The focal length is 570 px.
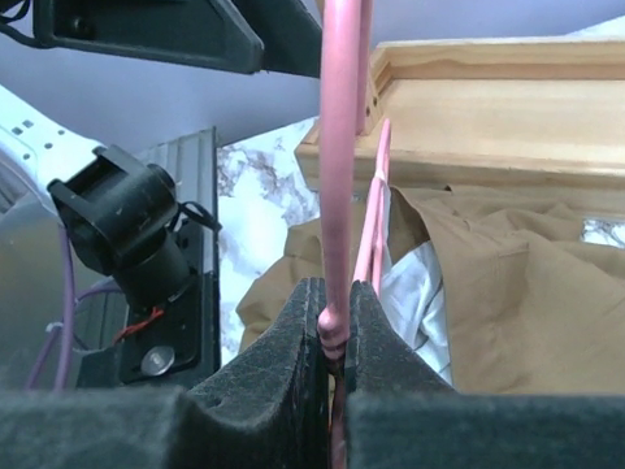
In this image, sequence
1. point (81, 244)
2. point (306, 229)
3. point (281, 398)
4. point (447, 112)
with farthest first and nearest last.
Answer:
point (447, 112) → point (306, 229) → point (81, 244) → point (281, 398)

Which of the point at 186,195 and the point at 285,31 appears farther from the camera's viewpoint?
the point at 186,195

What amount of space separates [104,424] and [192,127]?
770 millimetres

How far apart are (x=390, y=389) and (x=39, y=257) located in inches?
26.60

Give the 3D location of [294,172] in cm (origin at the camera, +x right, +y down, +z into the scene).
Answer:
(-2.0, -7.2, 65.1)

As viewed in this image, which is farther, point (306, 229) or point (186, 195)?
point (186, 195)

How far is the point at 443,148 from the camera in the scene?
584 millimetres

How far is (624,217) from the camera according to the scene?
446mm

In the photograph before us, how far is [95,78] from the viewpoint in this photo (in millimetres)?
709

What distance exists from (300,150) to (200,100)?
235 millimetres

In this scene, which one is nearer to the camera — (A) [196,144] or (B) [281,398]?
(B) [281,398]

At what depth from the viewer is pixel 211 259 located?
571 millimetres

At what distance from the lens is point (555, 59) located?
606mm

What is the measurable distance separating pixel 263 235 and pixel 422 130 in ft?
0.694

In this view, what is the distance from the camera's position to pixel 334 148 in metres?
0.086

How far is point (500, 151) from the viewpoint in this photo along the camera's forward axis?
55.4 cm

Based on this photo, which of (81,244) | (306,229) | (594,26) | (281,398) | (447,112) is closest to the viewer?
(281,398)

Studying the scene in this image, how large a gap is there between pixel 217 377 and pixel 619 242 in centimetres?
44.0

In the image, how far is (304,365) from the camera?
9.3cm

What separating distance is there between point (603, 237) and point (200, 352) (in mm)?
349

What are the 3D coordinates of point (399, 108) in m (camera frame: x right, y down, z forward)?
(0.105, -0.151, 0.665)

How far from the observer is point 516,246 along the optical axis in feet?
1.129

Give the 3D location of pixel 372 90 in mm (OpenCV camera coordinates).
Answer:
(71, -170, 657)
